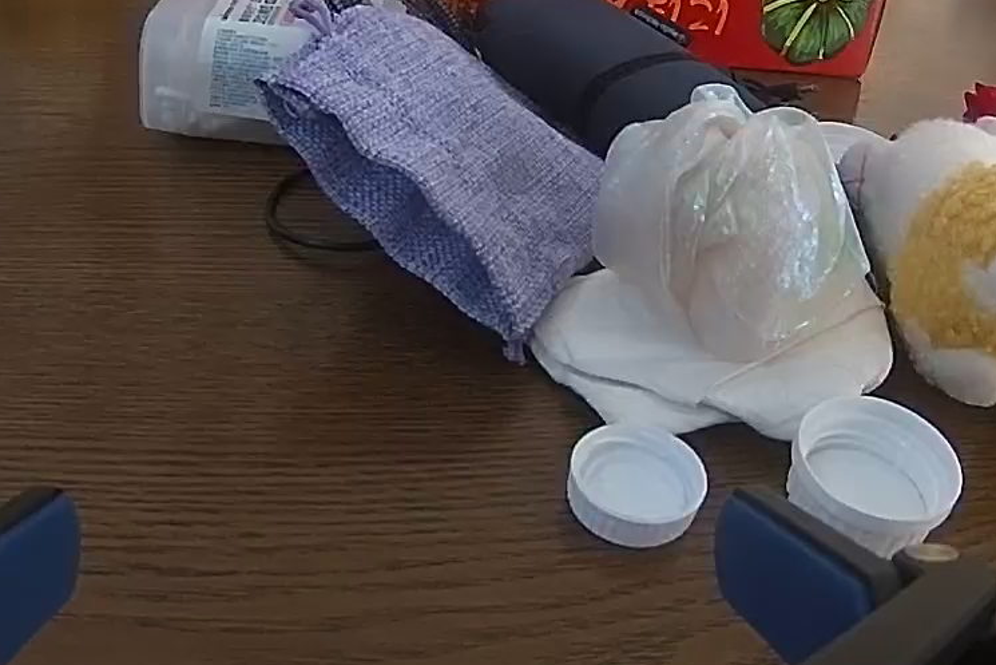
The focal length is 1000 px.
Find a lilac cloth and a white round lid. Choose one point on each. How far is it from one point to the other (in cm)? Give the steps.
Lilac cloth: pixel (408, 133), depth: about 24.1 cm
White round lid: pixel (639, 482), depth: about 20.4 cm
Difference across the image: about 9.1 cm
Depth difference = 24.1 - 20.4 = 3.7 cm
Distance = sqrt(difference across the image^2 + depth difference^2) = sqrt(9.1^2 + 3.7^2) = 9.8 cm
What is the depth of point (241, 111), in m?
0.319
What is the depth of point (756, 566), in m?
0.121
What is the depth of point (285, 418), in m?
0.226
